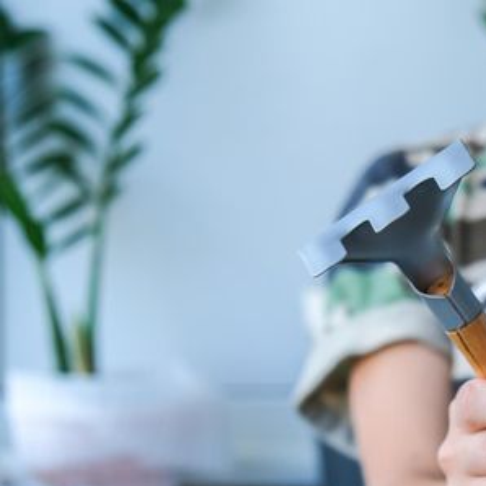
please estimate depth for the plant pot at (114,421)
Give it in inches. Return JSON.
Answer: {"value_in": 60.5}
